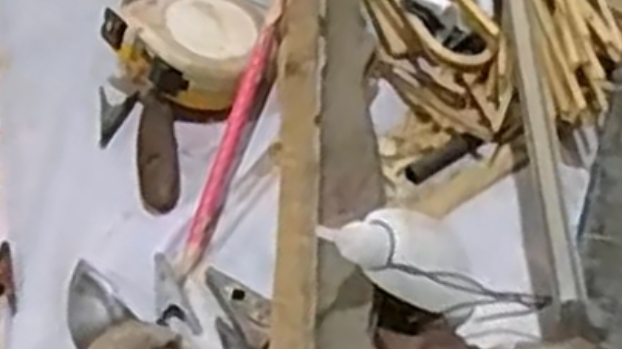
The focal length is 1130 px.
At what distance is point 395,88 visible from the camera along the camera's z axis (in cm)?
55.8

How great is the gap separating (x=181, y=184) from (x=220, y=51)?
6.8cm

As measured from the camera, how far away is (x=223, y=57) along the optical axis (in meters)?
0.546

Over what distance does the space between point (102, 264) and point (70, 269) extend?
0.016 metres

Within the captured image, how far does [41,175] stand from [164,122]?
2.56 inches

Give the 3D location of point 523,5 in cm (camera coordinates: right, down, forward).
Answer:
(9.7, -7.8, 52.1)

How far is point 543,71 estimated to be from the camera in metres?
0.503

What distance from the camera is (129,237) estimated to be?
51.5 centimetres

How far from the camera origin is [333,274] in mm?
463

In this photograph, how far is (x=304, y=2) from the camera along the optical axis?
0.557 m

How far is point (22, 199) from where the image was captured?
1.737 feet

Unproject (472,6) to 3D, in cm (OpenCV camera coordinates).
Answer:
(7.8, -8.1, 54.8)

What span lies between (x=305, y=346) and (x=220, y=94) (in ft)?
0.514

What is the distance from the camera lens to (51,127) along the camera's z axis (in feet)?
1.842

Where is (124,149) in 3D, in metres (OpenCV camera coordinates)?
(-0.092, -0.012, 0.550)

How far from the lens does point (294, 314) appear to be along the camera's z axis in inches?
17.79

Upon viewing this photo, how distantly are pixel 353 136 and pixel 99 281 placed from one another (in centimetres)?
12.6

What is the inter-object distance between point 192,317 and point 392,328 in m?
0.084
